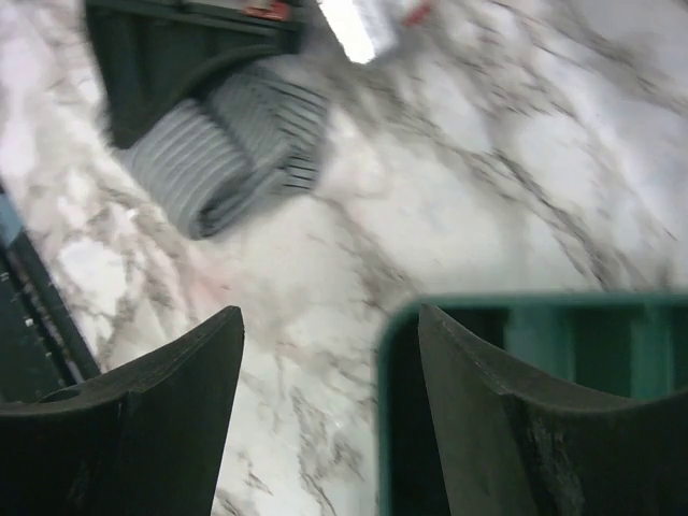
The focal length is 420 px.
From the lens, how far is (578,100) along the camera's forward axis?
0.261 metres

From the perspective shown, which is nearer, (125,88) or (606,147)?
(125,88)

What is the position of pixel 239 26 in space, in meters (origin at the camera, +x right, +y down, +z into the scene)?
(-0.053, -0.115, 0.206)

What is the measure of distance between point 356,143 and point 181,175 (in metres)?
0.109

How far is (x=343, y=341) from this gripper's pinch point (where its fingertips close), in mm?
131

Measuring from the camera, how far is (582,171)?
0.262m

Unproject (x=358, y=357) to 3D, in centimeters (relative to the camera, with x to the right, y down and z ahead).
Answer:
(0.8, 6.3, 27.5)

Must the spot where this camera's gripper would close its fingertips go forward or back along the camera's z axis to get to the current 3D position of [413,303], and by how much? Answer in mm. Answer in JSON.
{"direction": "forward", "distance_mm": 123}

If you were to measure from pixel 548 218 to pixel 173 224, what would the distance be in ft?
0.763

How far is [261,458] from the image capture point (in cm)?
28.1

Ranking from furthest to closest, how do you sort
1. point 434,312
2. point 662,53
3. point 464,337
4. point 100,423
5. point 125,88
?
point 662,53 → point 125,88 → point 434,312 → point 464,337 → point 100,423

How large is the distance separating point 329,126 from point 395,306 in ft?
0.407

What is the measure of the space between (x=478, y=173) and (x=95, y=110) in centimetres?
26.0

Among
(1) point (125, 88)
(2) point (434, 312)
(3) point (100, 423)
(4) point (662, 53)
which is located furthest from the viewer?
(4) point (662, 53)

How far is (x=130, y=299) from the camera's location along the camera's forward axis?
0.286 m

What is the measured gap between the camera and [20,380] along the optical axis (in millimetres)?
293

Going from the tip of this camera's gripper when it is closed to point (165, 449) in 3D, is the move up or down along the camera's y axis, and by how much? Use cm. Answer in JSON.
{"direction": "down", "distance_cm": 1.9}

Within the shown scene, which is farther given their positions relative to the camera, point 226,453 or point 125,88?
point 226,453

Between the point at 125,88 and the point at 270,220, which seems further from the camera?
the point at 270,220

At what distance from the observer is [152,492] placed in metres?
0.079

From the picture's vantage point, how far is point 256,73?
0.888 ft

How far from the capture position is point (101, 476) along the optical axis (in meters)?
0.064

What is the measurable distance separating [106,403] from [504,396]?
0.217ft

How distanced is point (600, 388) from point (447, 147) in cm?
17.9

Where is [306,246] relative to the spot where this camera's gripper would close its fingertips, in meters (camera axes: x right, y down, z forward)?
(-0.020, -0.028, 0.127)

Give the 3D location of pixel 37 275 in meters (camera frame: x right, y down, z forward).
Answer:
(-0.219, 0.011, 0.295)

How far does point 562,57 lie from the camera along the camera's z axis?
261 millimetres
